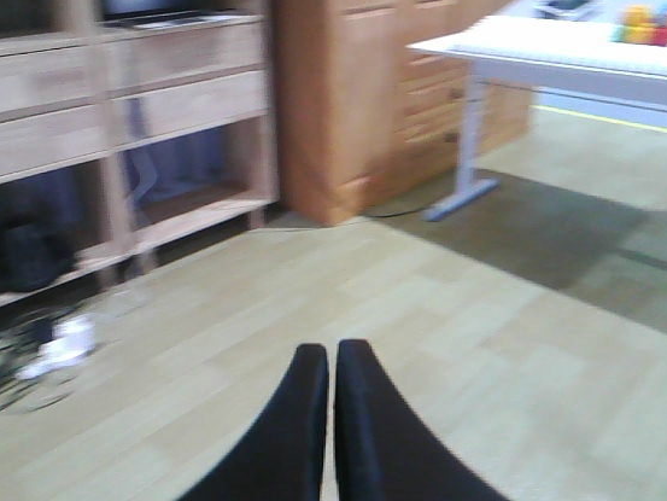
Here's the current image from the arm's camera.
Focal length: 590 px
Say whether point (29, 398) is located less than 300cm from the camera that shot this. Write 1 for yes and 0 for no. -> 1
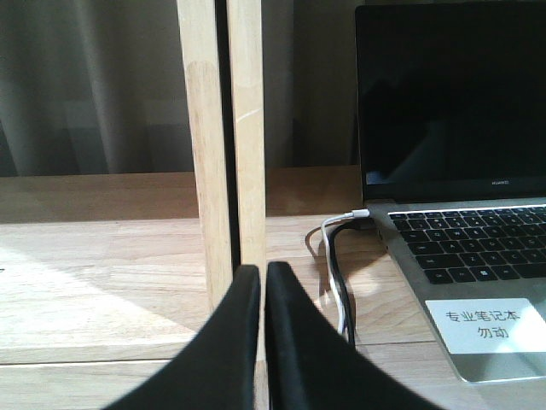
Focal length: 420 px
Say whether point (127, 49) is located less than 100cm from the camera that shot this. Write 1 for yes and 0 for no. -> 1
